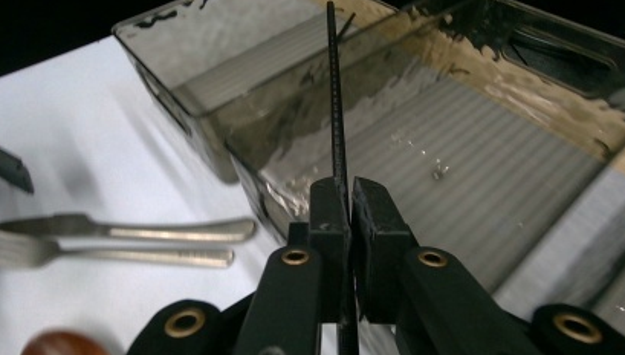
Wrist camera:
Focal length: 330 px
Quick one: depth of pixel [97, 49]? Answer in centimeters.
approx. 40.2 centimeters
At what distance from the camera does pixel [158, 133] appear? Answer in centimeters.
approx. 31.0 centimeters
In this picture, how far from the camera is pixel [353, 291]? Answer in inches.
approx. 3.1 inches
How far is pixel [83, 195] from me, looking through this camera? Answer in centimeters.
approx. 27.3 centimeters
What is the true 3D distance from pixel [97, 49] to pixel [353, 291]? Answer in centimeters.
approx. 46.0 centimeters
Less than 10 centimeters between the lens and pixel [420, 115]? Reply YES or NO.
NO
